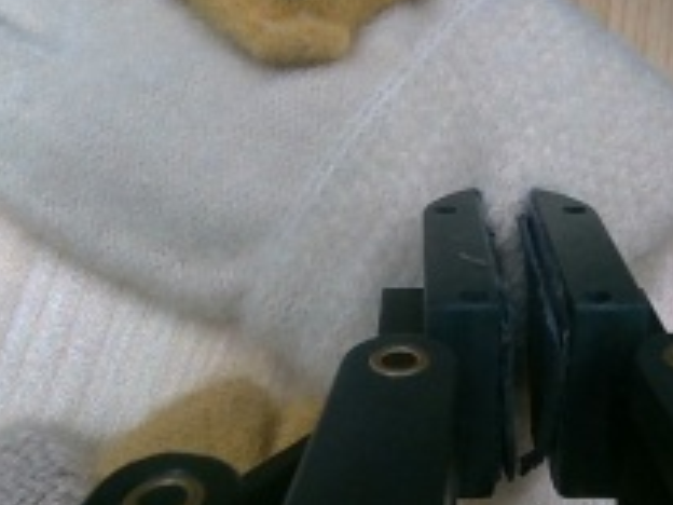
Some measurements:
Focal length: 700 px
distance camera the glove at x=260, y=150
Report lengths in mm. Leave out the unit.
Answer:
108
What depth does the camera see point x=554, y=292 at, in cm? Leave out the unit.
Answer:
9
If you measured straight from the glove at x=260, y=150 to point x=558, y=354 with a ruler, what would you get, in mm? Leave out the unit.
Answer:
53
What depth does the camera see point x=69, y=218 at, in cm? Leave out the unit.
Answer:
12
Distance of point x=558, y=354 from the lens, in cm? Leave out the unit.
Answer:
8
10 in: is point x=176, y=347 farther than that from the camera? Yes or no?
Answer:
No
